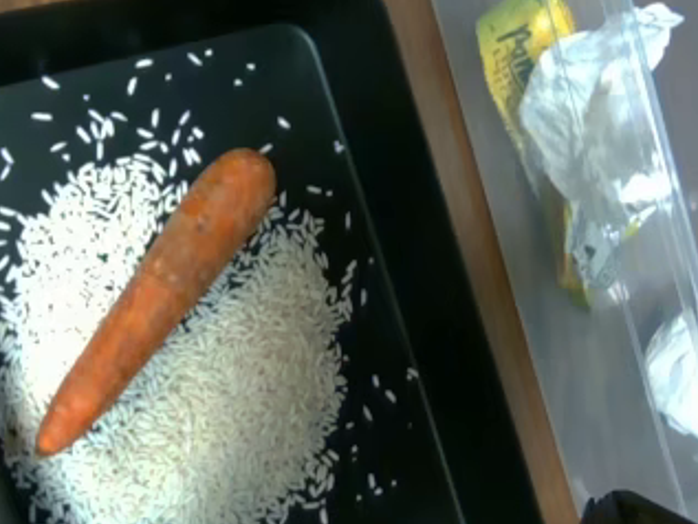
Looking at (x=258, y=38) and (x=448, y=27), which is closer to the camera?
(x=258, y=38)

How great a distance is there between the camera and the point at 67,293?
0.244 metres

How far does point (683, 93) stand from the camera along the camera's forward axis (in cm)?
38.0

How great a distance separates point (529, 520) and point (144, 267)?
0.180 meters

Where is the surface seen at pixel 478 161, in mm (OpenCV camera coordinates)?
(57, -45, 337)

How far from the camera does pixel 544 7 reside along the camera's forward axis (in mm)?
278

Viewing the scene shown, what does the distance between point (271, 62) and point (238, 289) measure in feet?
0.305

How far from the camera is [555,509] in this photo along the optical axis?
0.347 meters

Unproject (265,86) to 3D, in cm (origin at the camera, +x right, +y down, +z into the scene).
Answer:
(-3.4, -7.0, 28.8)

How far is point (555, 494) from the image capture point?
0.348 m

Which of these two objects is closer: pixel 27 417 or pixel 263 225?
pixel 27 417

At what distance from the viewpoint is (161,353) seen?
259 mm

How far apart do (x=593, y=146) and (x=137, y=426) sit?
20.1 centimetres

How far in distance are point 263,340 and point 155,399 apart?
0.158ft

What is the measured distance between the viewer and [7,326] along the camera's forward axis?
0.768 ft

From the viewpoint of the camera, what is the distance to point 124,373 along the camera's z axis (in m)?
0.236

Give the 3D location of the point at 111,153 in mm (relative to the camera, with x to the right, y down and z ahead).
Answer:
(-88, -40, 256)

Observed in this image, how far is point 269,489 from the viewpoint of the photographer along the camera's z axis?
0.277m

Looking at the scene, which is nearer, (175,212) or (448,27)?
(175,212)

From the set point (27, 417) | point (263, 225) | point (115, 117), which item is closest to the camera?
point (27, 417)

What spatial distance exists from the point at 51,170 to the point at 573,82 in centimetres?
19.5

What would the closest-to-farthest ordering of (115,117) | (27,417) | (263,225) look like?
(27,417) < (115,117) < (263,225)

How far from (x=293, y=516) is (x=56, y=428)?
0.104 meters
